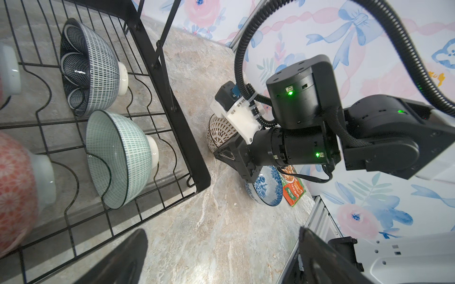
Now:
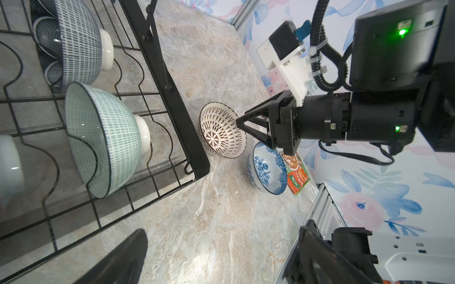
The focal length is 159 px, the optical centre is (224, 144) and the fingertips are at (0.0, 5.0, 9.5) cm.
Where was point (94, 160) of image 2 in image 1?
[108, 175]
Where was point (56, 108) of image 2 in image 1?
[78, 129]
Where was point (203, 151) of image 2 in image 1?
[204, 165]
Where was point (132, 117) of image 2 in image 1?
[145, 138]
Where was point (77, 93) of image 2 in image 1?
[100, 118]
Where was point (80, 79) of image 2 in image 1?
[101, 105]
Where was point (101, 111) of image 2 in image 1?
[123, 135]
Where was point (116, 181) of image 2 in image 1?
[130, 194]
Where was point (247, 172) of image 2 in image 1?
[245, 185]
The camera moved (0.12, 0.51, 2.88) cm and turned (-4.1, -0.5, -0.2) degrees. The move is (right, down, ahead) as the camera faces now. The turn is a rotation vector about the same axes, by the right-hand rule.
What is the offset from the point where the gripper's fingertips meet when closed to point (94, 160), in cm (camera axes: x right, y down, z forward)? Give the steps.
In image 1: (108, 175)
Lens distortion: small
Corrected for the turn = (108, 175) rotated by (4.1, 0.5, 0.2) degrees = (111, 163)
Shift in x = 111 - 94 = 17 px
Pixels from centre = 111 - 224 = -113 px
Depth = (focal length × move right - pixels from centre × move ahead) / shift = (159 × 0.12 - (-113) × 2.88) / 17 = (19.08 - (-325.44)) / 17 = 344.52 / 17 = 20.3 cm
Right of the camera = (x - centre x) × depth / focal length = (94 - 224) × 20.3 / 159 = -16.6 cm
Down from the camera = (y - centre y) × depth / focal length = (160 - 144) × 20.3 / 159 = 2.0 cm
Offset = (right, down, depth) - fingertips = (-16.6, 2.0, 20.3) - (0.0, 5.0, 9.5) = (-16.6, -3.0, 10.8) cm
Between the fingers? no
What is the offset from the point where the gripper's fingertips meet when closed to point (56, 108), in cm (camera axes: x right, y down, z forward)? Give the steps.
In image 1: (78, 129)
Lens distortion: small
Corrected for the turn = (78, 129) rotated by (4.1, 0.5, 0.2) degrees = (79, 117)
Shift in x = 79 - 56 = 23 px
Pixels from centre = 79 - 224 = -145 px
Depth = (focal length × move right - pixels from centre × move ahead) / shift = (159 × 0.12 - (-145) × 2.88) / 23 = (19.08 - (-417.6)) / 23 = 436.68 / 23 = 19.0 cm
Right of the camera ≈ -20.0 cm
Down from the camera ≈ -4.1 cm
Offset = (right, down, depth) - fingertips = (-20.0, -4.1, 19.0) - (0.0, 5.0, 9.5) = (-20.0, -9.1, 9.5) cm
Between the fingers? no
